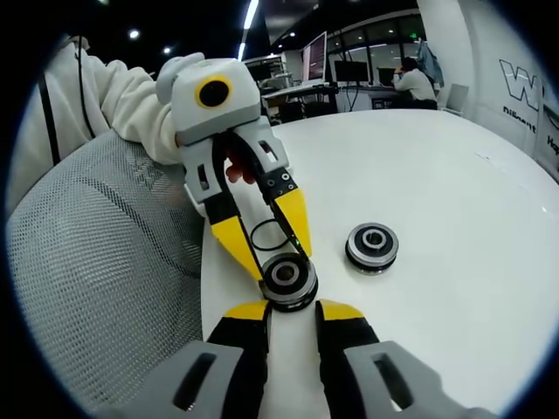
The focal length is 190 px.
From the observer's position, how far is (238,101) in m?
0.126

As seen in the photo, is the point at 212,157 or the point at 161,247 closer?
the point at 212,157

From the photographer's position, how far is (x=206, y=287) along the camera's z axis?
0.484ft

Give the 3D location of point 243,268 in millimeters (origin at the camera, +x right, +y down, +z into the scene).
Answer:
(-40, 49, 159)

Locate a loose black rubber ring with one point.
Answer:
(266, 236)

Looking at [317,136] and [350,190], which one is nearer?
[350,190]

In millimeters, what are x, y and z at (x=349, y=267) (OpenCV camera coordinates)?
(50, 42, 138)

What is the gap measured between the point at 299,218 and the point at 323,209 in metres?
0.079

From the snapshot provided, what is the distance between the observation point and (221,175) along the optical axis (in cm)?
14.3

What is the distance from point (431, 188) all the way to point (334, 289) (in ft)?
0.620

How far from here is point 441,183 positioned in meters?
0.191

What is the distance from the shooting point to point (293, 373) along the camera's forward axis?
8.5 centimetres

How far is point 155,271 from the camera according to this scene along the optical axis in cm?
14.7

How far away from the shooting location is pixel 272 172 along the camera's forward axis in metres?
0.134

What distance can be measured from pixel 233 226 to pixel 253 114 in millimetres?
100

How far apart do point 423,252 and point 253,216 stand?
0.600 ft

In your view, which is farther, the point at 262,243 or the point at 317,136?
the point at 317,136

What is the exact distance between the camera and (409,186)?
0.200 m
